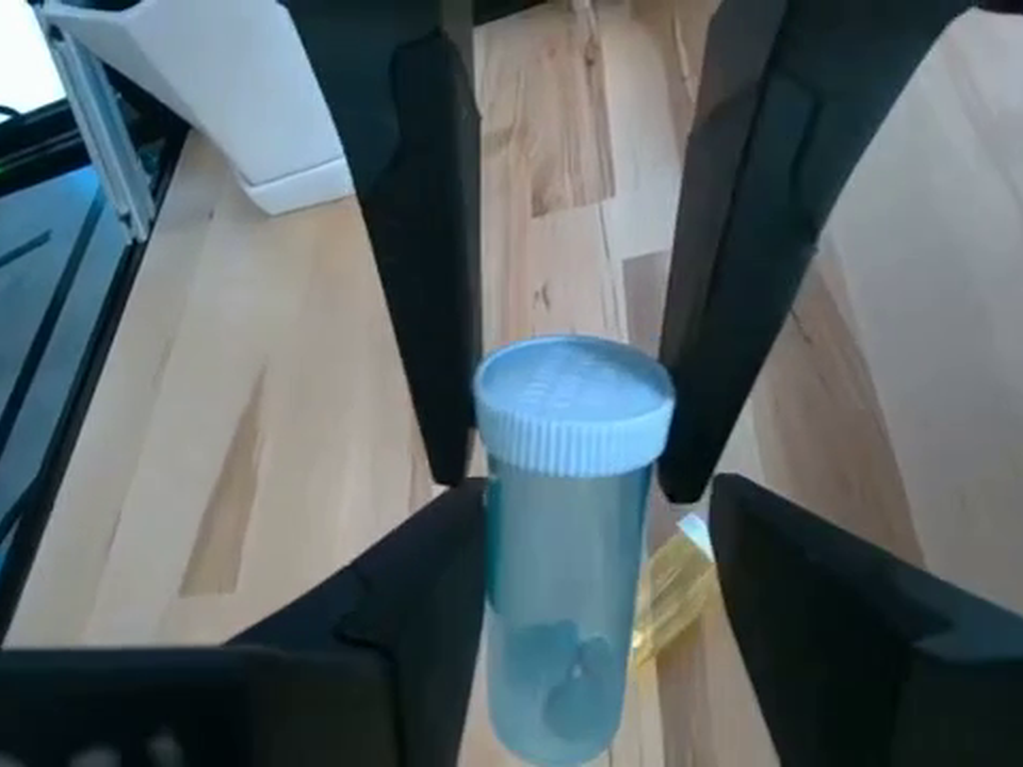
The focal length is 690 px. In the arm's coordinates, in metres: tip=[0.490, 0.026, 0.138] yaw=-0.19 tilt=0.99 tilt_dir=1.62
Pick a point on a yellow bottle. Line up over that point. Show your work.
Yellow bottle: at (680, 584)
Where the gripper would land: (611, 500)
Offset right in the picture: about -0.010 m, ignoring height (the point only appears right of the landing spot because of the viewpoint)
Offset up in the picture: about 0.027 m, ignoring height (the point only appears below the landing spot because of the viewpoint)
Picture right, in the arm's axes = (cos(yaw), sin(yaw)) = (cos(-0.19), sin(-0.19)) = (0.982, -0.189)
Picture up, in the arm's axes = (-sin(yaw), cos(yaw)) = (0.189, 0.982)
Move = offset right * picture right + offset up * picture up = -0.010 * (0.982, -0.189) + 0.027 * (0.189, 0.982) = (-0.005, 0.028) m
New position = tip + move = (0.490, 0.026) + (-0.005, 0.028) = (0.485, 0.054) m
Length of the move = sqrt((-0.005)^2 + 0.028^2) = 0.028 m
Lined up already (within 0.02 m)? 0.028 >= 0.02, so no
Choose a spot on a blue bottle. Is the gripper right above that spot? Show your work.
Blue bottle: at (570, 390)
Where the gripper would land: (611, 500)
Offset right in the picture: about 0.002 m
Offset up in the picture: about 0.004 m
Picture right, in the arm's axes = (cos(yaw), sin(yaw)) = (cos(-0.19), sin(-0.19)) = (0.982, -0.189)
Picture up, in the arm's axes = (-sin(yaw), cos(yaw)) = (0.189, 0.982)
Move = offset right * picture right + offset up * picture up = 0.002 * (0.982, -0.189) + 0.004 * (0.189, 0.982) = (0.003, 0.004) m
New position = tip + move = (0.490, 0.026) + (0.003, 0.004) = (0.493, 0.030) m
Length of the move = sqrt(0.003^2 + 0.004^2) = 0.005 m
Lined up (within 0.02 m)? 0.005 < 0.02, so yes
